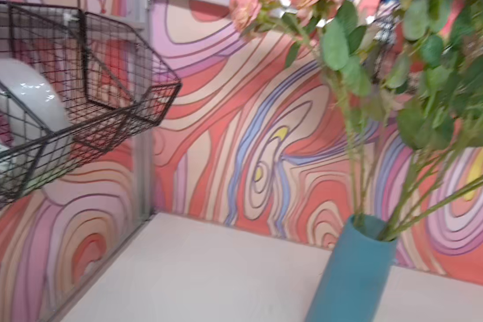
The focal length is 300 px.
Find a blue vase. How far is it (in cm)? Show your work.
Location: (351, 295)
Opposite edges: (320, 280), (379, 302)
Size in the image = sqrt((379 - 320)^2 + (302 - 280)^2) = 63 px
Real size ≈ 8.4 cm
Distance from the camera = focal length * real size / size in the image = 300 * 8.4 / 63 = 40.0 cm
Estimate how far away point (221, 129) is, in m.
0.670
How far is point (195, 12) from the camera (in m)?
0.581
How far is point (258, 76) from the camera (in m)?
0.618
